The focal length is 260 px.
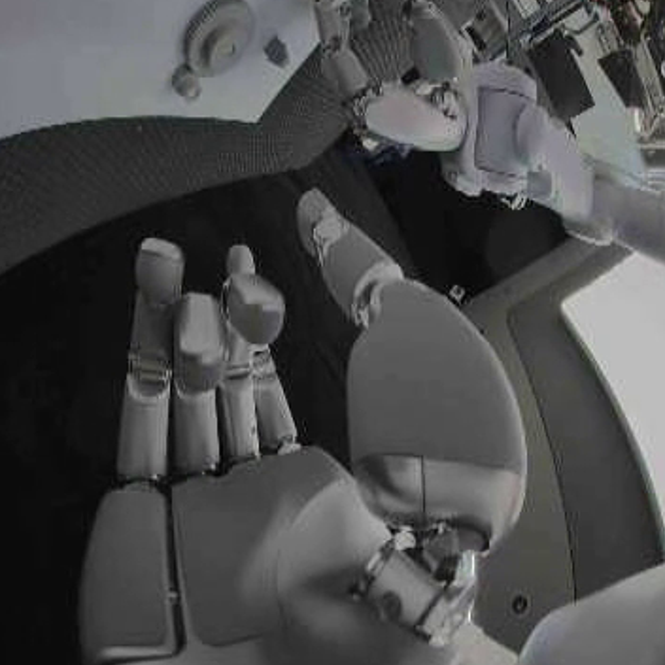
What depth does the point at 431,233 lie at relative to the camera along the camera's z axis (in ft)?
7.34

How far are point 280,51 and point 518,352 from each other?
7.576 ft

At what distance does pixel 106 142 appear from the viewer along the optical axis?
13.0 cm

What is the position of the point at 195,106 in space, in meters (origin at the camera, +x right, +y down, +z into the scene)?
(-0.128, -0.173, 0.180)

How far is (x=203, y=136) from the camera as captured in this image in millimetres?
233

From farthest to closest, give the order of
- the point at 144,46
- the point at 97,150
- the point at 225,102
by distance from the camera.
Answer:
the point at 225,102
the point at 97,150
the point at 144,46

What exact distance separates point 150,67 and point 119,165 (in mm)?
94

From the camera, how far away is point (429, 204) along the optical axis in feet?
6.93

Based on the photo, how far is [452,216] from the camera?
212.2cm

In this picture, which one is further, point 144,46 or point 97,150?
point 97,150

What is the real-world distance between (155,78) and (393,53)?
0.44 m

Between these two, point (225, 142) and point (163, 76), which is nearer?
point (163, 76)

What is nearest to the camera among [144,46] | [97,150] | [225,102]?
[144,46]

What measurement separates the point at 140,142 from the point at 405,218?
233.0cm

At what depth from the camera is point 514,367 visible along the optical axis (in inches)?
70.84

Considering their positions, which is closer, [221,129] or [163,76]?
[163,76]

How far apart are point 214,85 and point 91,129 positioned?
0.12m

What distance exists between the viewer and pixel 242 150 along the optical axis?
0.33 m

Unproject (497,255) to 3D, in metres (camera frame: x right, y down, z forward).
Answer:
(1.639, -0.561, 2.185)

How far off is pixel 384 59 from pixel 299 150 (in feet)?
0.77

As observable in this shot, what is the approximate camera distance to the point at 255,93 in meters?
0.23

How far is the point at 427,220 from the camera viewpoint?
2.18 m

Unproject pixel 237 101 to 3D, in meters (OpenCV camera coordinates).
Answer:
(-0.100, -0.204, 0.218)
